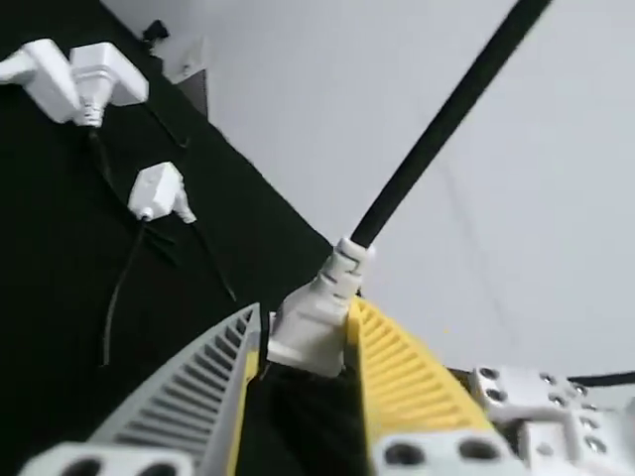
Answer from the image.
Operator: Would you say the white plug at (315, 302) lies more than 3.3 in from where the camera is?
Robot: Yes
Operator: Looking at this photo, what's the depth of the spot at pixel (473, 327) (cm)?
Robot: 78.4 cm
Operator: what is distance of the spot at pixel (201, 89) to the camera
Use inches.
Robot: 47.1 in
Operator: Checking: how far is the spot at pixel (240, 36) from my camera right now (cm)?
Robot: 118.4 cm
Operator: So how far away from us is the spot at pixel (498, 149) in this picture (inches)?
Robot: 32.0 in
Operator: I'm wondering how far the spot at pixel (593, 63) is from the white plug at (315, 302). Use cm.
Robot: 85.0 cm
